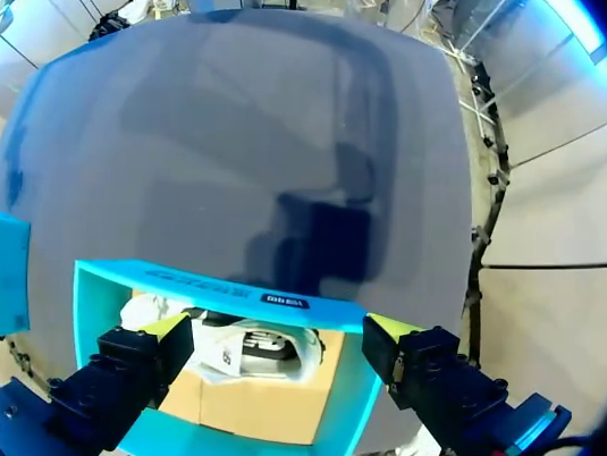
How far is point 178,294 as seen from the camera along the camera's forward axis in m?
0.203

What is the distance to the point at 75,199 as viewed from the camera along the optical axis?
1.071 ft

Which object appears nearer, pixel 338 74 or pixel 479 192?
pixel 338 74

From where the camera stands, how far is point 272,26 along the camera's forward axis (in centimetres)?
40.7

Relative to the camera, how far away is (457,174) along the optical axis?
1.312 ft

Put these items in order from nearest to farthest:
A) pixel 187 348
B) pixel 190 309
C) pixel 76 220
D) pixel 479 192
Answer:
pixel 187 348
pixel 190 309
pixel 76 220
pixel 479 192

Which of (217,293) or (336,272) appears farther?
(336,272)

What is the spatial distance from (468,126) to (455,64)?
72.6cm

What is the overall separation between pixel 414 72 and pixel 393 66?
5.7cm

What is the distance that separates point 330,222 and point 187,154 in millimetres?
262

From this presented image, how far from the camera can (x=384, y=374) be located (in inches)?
3.49

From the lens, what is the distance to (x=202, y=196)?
1.154ft

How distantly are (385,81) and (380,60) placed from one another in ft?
0.216

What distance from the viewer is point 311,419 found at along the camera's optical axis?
0.320 meters

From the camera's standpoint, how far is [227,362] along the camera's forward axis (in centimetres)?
22.5

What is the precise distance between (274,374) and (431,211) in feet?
1.174

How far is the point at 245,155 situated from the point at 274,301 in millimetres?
231

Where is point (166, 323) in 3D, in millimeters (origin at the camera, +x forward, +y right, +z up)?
(80, -54, -39)

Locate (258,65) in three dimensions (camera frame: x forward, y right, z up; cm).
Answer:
(38.9, -8.2, 32.2)

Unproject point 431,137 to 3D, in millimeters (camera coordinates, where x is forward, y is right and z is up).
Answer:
(403, 258, 175)

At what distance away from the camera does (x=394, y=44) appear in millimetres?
431

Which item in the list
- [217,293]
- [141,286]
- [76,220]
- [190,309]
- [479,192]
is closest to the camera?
[141,286]

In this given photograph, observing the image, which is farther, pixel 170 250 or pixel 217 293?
pixel 170 250
